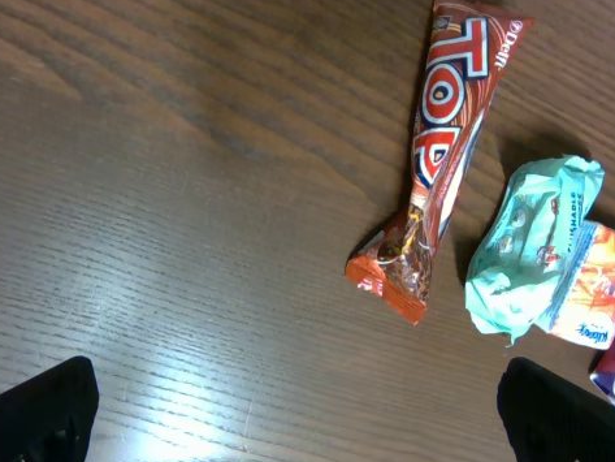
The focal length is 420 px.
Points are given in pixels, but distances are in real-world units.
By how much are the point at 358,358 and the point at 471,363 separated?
8.3 cm

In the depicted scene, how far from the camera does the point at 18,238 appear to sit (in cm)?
21.9

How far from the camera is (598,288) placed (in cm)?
25.9

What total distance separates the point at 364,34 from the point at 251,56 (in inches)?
2.53

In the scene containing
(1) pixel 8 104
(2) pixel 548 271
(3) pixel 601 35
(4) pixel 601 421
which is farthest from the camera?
(3) pixel 601 35

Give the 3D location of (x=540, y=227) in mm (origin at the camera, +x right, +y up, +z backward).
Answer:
(136, 2, -248)

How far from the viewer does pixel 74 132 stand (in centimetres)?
21.4

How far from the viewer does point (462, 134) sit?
0.22 m

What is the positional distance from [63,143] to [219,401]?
174mm

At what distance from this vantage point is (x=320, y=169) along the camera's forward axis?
0.24 metres

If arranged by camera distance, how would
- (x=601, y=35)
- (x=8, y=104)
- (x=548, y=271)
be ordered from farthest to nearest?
(x=601, y=35) → (x=548, y=271) → (x=8, y=104)

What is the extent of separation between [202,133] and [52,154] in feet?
0.25

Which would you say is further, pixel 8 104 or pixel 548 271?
pixel 548 271

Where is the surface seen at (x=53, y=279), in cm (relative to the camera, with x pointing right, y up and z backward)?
(-13.9, -2.6, -22.7)

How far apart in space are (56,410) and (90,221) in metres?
0.17

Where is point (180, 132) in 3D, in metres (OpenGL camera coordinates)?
(-0.068, 0.053, -0.225)

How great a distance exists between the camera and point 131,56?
8.38 inches

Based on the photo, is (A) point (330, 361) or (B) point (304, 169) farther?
(A) point (330, 361)

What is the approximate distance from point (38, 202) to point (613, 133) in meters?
0.35

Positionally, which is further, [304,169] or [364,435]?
[364,435]

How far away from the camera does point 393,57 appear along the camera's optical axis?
24.0cm

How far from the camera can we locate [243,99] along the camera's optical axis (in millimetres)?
228

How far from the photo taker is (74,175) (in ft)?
0.72
